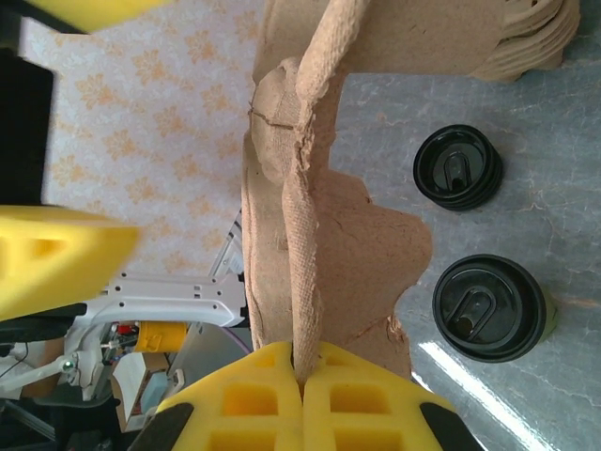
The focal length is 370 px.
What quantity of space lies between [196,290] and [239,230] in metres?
0.360

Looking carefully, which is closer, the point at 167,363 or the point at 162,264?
the point at 162,264

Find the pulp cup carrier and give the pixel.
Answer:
(329, 244)

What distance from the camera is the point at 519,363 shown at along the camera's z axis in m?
0.372

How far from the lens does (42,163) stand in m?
0.138

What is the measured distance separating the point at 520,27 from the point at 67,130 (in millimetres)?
636

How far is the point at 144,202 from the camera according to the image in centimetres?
71.1

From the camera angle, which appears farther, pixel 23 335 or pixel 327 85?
pixel 23 335

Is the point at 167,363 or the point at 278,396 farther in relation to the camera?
the point at 167,363

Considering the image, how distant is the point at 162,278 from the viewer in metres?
0.456

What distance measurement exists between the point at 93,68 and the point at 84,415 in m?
2.431

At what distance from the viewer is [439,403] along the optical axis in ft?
0.206

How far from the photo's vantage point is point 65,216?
0.292 ft

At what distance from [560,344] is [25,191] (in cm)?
43.1

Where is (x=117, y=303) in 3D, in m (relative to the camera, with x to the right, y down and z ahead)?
(-0.210, 0.092, 0.411)

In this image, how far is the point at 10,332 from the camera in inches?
13.72

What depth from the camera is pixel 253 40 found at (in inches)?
26.62

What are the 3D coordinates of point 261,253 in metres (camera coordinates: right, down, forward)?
(-0.012, 0.009, 0.103)
